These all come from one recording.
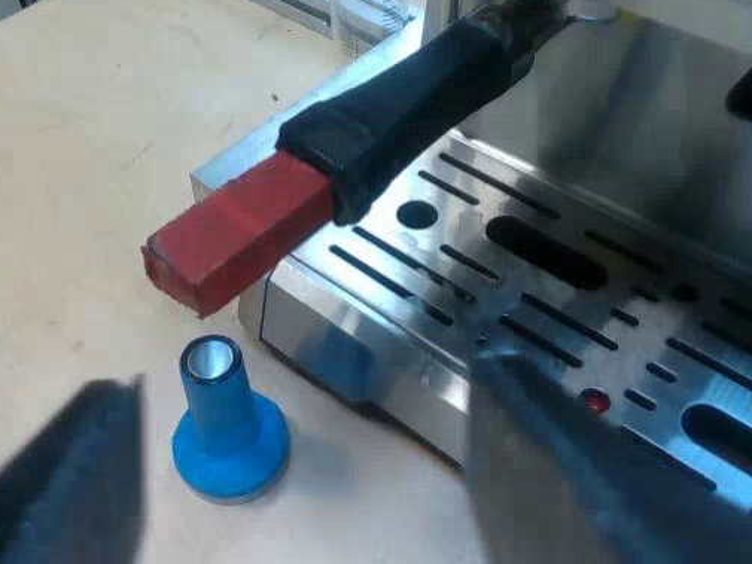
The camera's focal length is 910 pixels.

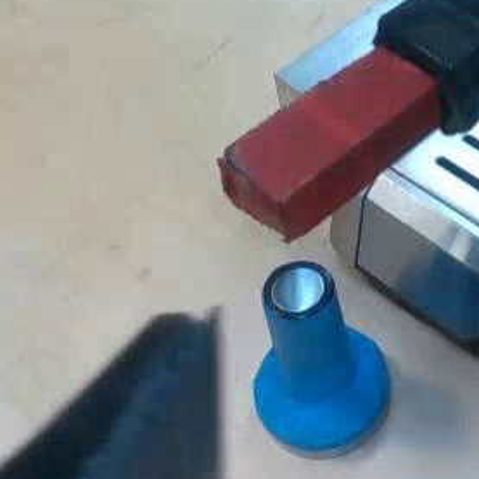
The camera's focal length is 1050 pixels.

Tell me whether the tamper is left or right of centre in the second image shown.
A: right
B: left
A

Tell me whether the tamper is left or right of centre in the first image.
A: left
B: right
A

